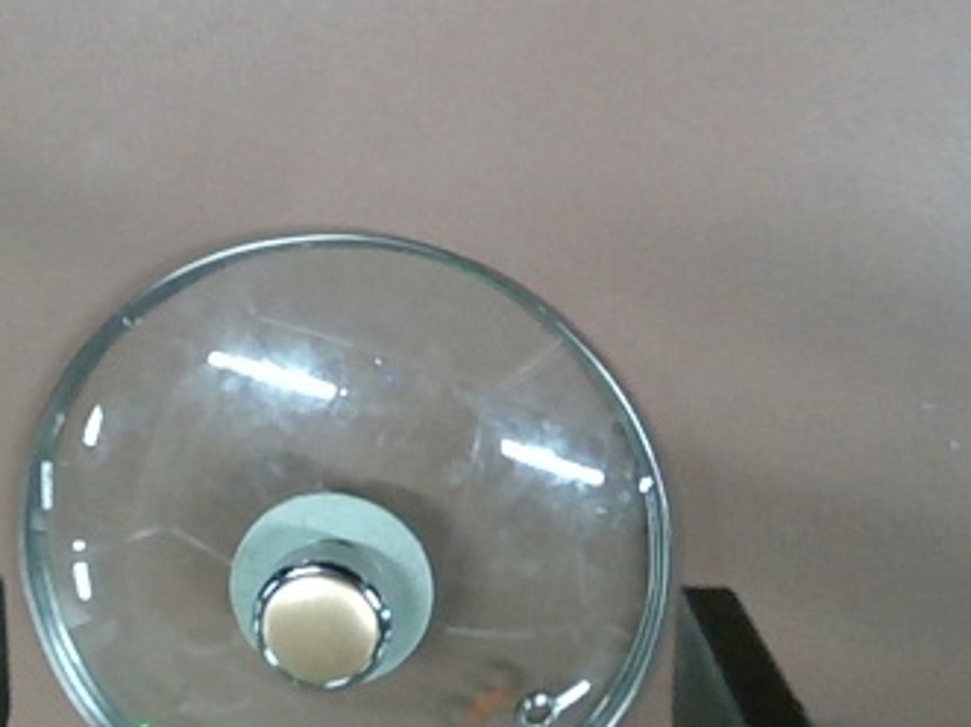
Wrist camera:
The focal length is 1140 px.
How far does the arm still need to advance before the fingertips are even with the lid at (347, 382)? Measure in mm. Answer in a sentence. To be level with the lid at (347, 382), the gripper must still advance 248 mm.
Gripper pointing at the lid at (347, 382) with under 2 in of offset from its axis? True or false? true
